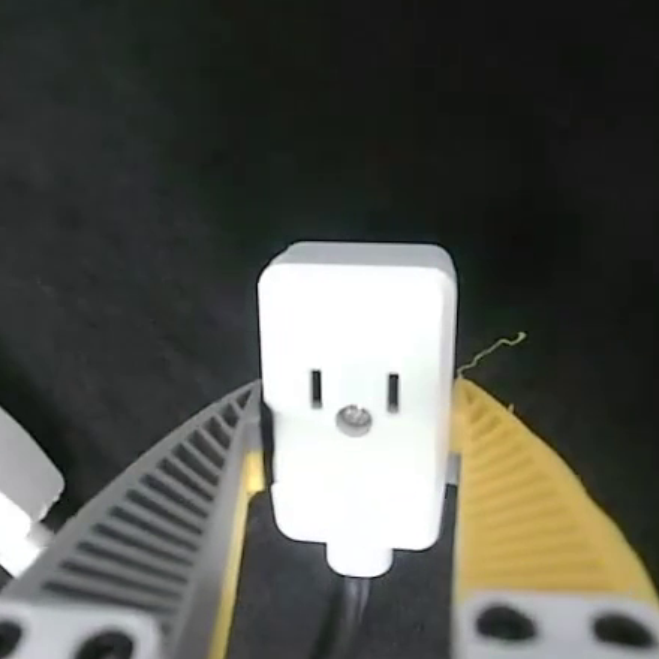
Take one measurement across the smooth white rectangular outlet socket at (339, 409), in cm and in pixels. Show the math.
Actual size ≈ 3.0 cm
Endpoints: (271, 409), (450, 409)
Apparent size = 450 − 271 = 179 px
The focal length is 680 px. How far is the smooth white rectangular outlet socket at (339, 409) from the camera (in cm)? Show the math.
Depth = focal length × actual size ÷ apparent size = 680 × 3.0 ÷ 179 = 11.4 cm
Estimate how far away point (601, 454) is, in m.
0.147
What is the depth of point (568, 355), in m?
0.140
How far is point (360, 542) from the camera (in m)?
0.118
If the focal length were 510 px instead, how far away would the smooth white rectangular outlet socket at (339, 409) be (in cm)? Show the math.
Depth = focal length × actual size ÷ apparent size = 510 × 3.0 ÷ 179 = 8.5 cm
